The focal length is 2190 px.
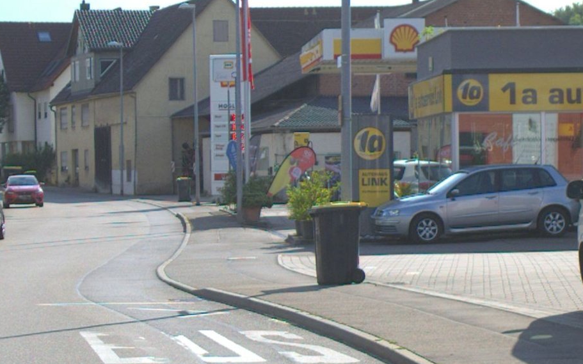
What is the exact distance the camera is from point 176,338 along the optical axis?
69.7ft

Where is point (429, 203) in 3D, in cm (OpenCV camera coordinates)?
(275, 41, 4375)

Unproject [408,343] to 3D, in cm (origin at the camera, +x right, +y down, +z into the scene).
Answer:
(103, 142, 1946)

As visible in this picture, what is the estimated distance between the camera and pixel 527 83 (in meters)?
45.8

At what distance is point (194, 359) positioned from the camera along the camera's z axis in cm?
1897

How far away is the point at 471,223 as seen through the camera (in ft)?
144

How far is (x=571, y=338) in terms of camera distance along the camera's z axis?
19444mm

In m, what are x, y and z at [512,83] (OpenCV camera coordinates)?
(4.60, -2.03, 45.87)

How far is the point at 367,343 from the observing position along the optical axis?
2100cm

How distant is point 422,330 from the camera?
20.8 m

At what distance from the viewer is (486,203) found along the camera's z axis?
43.8m

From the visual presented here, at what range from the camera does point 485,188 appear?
144ft
